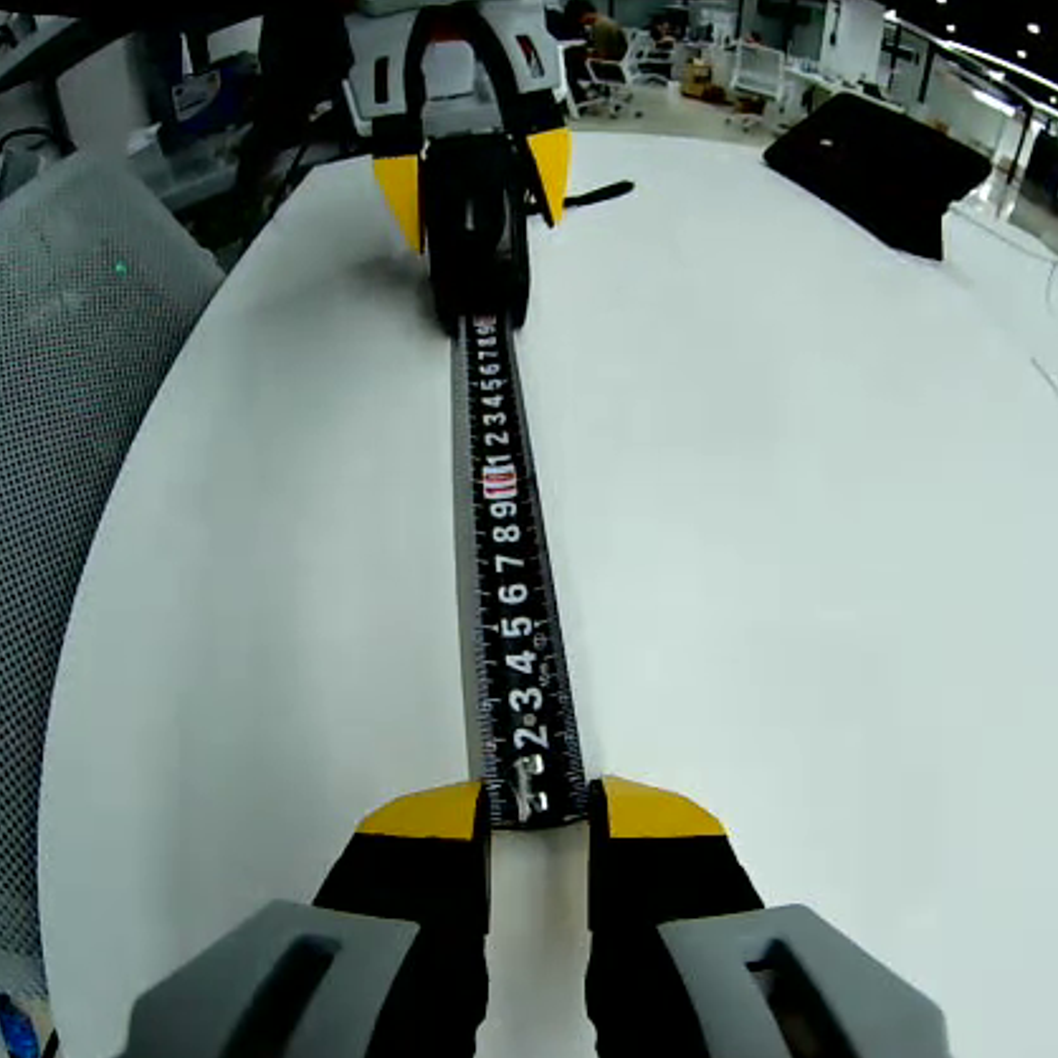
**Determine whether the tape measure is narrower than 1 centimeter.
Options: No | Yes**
No

